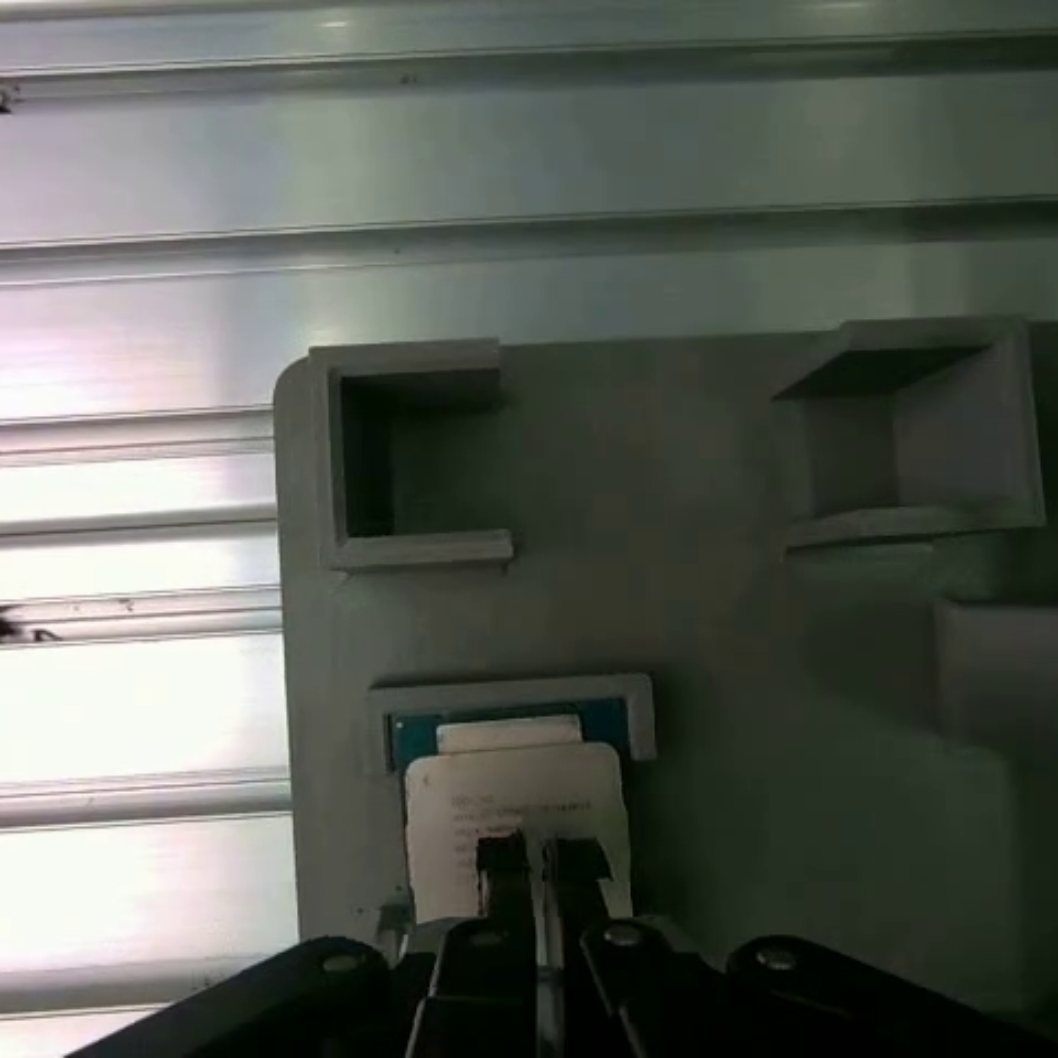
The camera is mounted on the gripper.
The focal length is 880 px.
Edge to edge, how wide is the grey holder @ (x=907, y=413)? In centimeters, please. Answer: 5
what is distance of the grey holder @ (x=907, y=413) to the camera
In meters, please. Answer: 0.18
